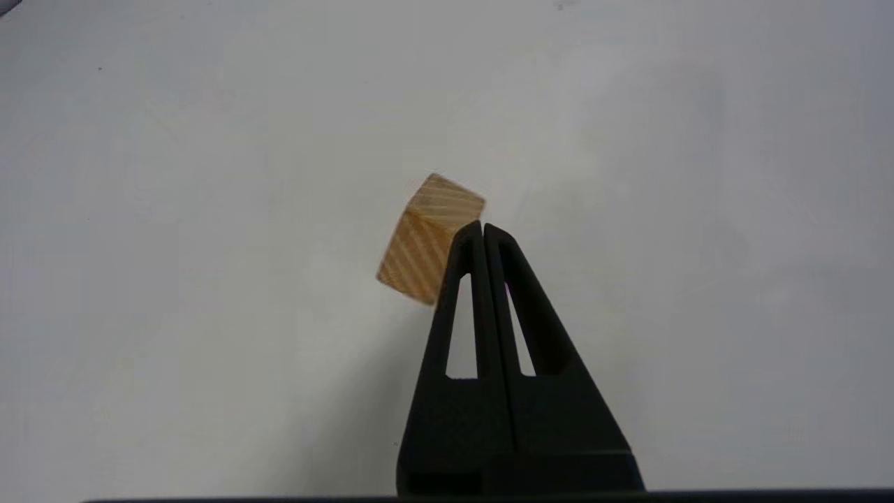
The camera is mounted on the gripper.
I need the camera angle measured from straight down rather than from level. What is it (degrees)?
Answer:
11 deg.
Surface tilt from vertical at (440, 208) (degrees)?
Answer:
73 deg.
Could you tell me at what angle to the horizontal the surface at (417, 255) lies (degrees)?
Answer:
16 deg.
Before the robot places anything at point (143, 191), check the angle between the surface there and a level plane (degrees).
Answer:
0 deg.
